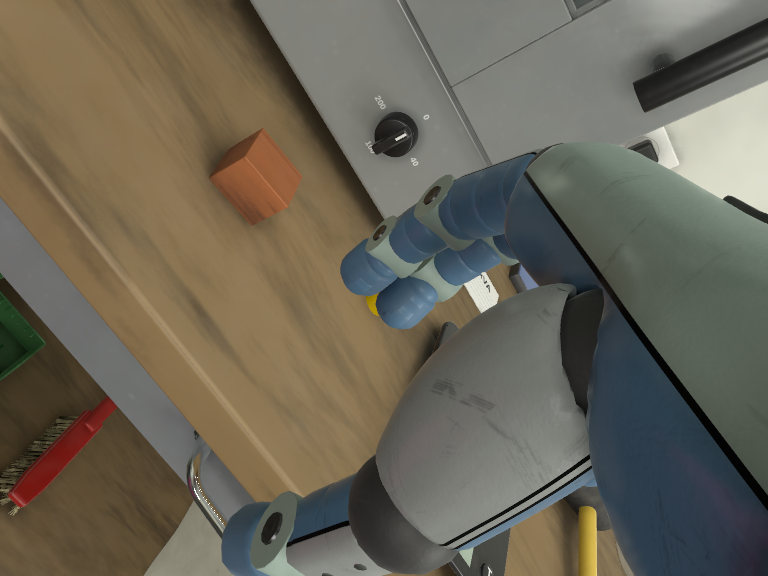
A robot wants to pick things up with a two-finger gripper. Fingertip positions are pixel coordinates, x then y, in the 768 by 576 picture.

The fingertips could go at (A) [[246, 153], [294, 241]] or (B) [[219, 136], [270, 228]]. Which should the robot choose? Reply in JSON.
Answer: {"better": "B", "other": "finger_hits_object"}

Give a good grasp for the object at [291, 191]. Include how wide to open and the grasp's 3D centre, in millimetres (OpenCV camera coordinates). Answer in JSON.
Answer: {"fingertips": [[214, 144], [277, 217]], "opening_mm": 68, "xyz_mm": [-96, -74, 453]}

